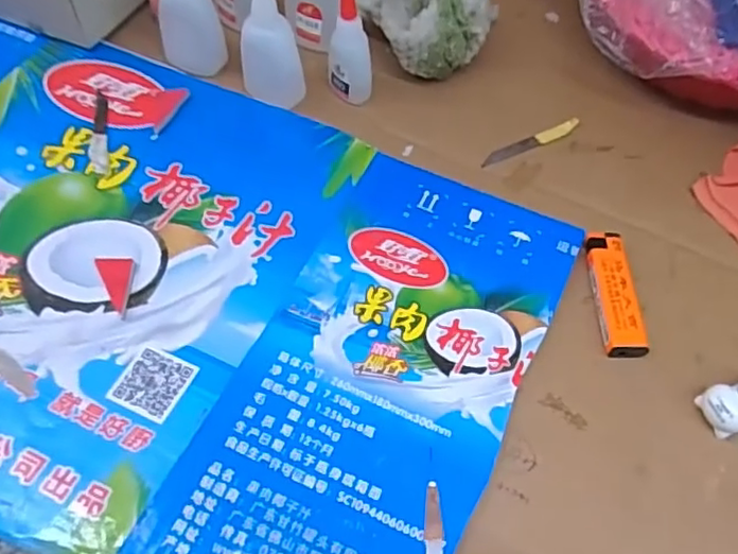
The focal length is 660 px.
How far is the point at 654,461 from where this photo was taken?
1.122 ft

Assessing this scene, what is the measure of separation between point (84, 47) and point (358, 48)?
0.20 m

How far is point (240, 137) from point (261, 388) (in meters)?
0.18

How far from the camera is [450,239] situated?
409 mm

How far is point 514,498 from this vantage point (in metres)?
0.33

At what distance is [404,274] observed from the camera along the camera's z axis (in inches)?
15.56

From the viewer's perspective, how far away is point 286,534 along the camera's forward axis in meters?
0.32

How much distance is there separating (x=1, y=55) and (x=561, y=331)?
43.2cm

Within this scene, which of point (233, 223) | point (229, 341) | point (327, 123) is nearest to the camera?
point (229, 341)

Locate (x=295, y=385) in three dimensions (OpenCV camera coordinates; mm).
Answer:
(-40, 59, 359)

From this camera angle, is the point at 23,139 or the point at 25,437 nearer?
the point at 25,437

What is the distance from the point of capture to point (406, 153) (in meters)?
0.45

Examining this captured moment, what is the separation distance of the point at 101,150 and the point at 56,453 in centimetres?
19.9

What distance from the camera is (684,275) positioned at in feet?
1.30

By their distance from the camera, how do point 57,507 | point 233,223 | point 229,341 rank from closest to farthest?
point 57,507 < point 229,341 < point 233,223

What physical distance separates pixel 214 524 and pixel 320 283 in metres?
0.14

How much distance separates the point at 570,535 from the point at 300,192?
254 millimetres

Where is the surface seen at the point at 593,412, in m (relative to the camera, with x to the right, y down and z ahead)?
(0.123, 0.074, 0.355)

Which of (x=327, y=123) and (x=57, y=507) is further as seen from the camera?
(x=327, y=123)

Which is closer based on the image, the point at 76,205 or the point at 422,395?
the point at 422,395

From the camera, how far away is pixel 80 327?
37.6cm

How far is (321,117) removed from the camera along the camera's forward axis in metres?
0.46

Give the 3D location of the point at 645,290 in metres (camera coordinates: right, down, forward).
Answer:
(0.169, 0.008, 0.393)
